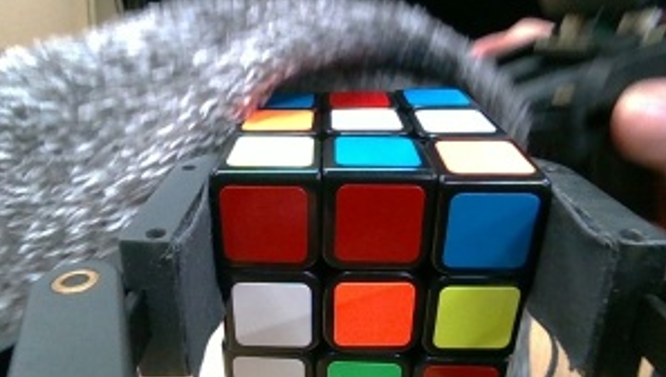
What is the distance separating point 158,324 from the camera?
0.07 meters

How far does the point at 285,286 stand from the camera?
8.9 cm

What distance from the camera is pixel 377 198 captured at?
8.2 centimetres

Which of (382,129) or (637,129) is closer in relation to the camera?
(382,129)

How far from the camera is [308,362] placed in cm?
9.6

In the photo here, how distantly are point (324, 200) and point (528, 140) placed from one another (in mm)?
103

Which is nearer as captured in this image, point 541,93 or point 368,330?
point 368,330

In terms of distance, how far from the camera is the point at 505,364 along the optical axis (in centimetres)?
9.6

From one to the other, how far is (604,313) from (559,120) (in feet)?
0.32

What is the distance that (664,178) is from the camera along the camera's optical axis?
6.63 inches

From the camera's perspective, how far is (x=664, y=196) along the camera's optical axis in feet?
0.60

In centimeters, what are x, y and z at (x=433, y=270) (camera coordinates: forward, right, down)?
(8.7, 1.8, 1.5)

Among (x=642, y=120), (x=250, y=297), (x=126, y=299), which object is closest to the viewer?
(x=126, y=299)

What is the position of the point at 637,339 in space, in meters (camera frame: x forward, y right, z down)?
(0.071, 0.044, 0.022)

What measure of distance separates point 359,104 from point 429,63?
0.04 metres

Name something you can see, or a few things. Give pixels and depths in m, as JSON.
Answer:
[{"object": "color cube", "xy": [377, 270], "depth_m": 0.088}]

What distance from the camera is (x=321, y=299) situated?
90 millimetres

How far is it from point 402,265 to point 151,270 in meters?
0.04
